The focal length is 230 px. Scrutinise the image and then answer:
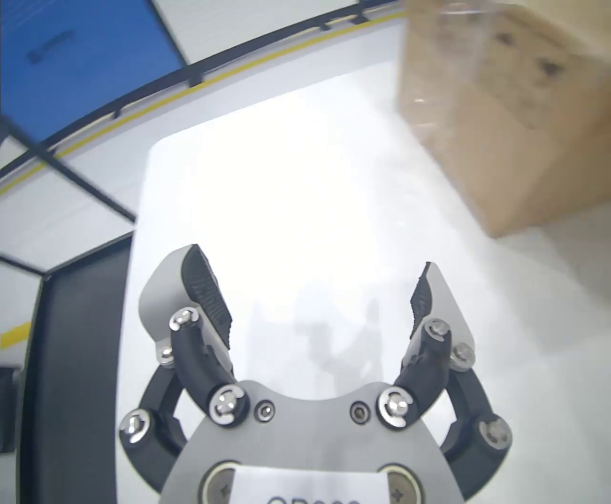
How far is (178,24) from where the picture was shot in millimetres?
1512

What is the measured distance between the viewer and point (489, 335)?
0.606 ft

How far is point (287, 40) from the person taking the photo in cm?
188.1

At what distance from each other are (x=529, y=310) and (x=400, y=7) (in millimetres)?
2817

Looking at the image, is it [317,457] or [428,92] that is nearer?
[317,457]

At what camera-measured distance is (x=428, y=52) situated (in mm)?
216

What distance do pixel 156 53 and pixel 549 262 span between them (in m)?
2.507

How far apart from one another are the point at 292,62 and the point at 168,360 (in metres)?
2.214

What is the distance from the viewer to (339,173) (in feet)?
0.958

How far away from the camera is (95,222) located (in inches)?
50.68

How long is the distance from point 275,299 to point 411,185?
0.201m

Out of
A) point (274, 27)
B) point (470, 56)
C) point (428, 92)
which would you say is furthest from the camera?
point (274, 27)

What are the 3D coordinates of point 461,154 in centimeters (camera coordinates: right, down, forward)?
(15.1, -9.9, 22.3)

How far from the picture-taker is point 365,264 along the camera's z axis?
0.234 m

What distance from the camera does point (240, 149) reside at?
349mm

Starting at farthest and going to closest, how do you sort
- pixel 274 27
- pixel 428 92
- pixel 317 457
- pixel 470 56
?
pixel 274 27
pixel 428 92
pixel 470 56
pixel 317 457

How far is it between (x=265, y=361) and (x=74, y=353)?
595mm

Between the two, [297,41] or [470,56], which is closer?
[470,56]

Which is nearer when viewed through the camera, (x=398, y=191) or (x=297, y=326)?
(x=297, y=326)

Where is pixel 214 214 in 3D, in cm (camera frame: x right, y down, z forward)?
(-13.0, -5.2, 30.3)

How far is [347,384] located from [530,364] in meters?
0.148

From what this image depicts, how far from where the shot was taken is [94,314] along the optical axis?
0.524 metres

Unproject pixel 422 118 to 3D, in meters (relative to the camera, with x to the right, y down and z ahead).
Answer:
(0.135, -0.163, 0.270)
